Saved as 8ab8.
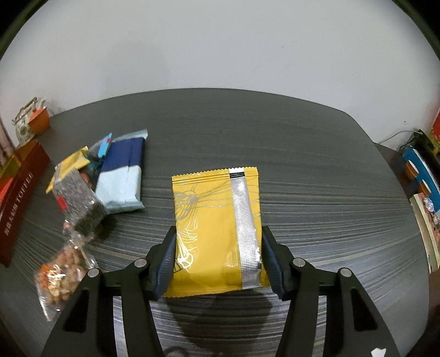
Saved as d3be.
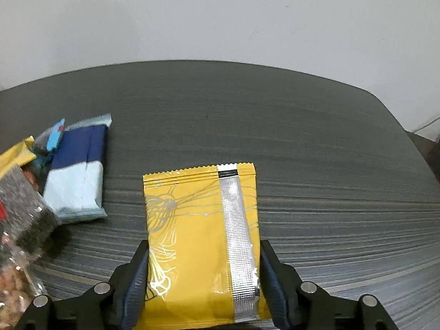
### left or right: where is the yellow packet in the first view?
left

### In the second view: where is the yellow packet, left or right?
left

